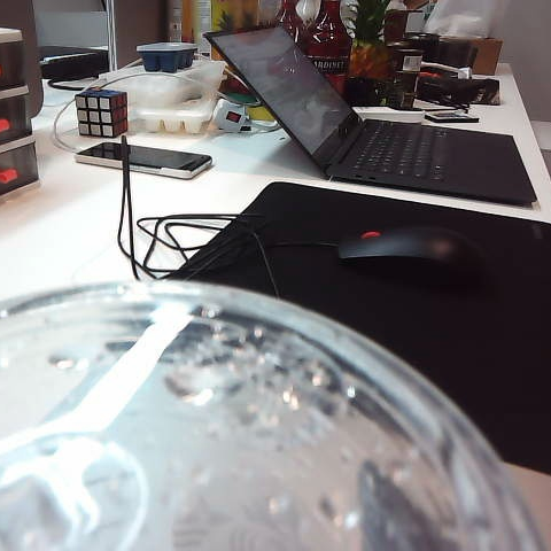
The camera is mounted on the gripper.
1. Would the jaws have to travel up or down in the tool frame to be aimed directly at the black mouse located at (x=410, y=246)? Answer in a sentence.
In the tool frame, pointing straight at the black mouse located at (x=410, y=246) requires the gripper to move down.
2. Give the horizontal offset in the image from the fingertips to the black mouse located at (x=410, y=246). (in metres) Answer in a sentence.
The TCP must translate sideways to align with the black mouse located at (x=410, y=246), by 0.164 m right.
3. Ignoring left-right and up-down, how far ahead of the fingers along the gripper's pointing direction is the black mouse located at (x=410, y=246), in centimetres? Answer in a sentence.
The black mouse located at (x=410, y=246) lies ahead of the gripper tips, along the gripper axis, by 29.3 cm.
